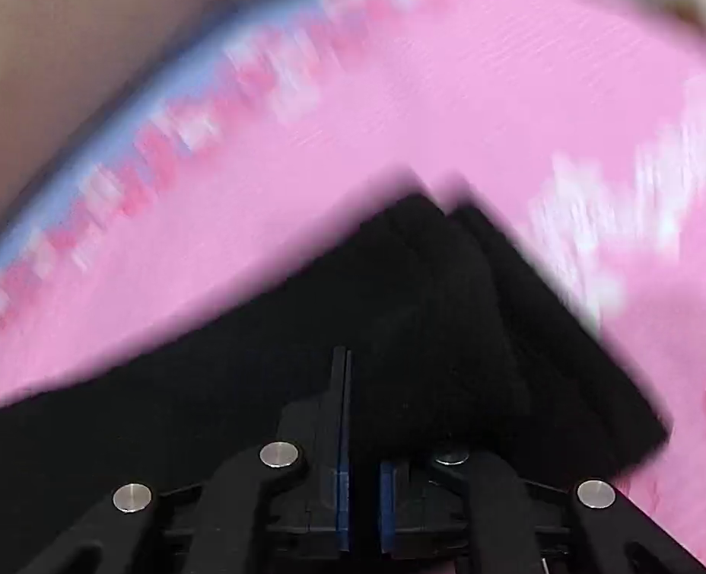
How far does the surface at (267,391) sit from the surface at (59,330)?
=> approximately 21.0 centimeters
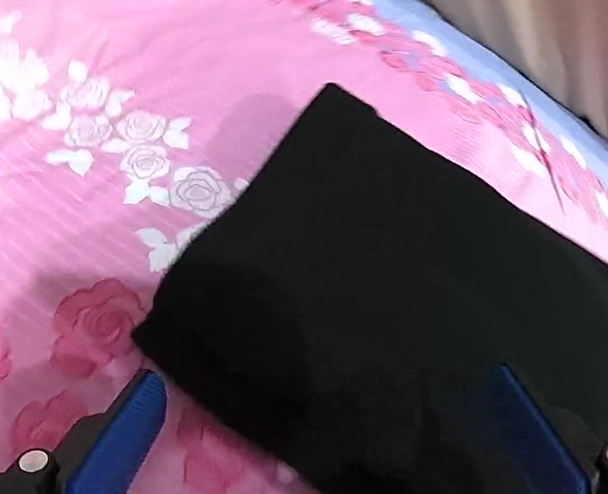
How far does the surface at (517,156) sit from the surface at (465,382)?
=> approximately 23.3 centimeters
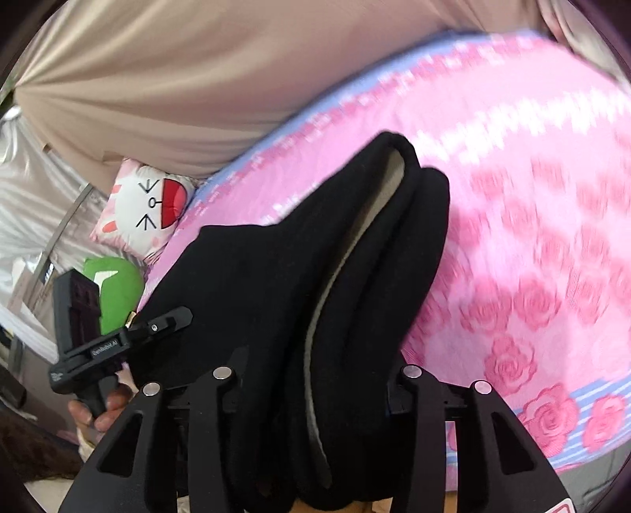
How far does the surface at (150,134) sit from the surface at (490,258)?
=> approximately 86.2 centimeters
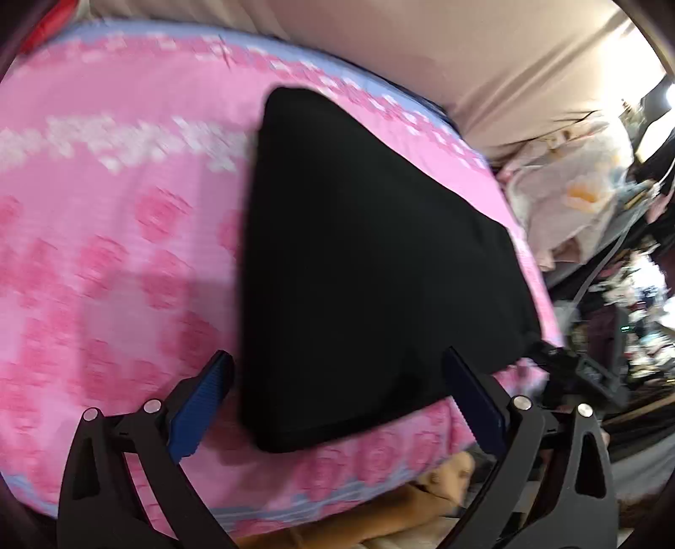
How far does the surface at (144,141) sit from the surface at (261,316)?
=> approximately 15.6 centimeters
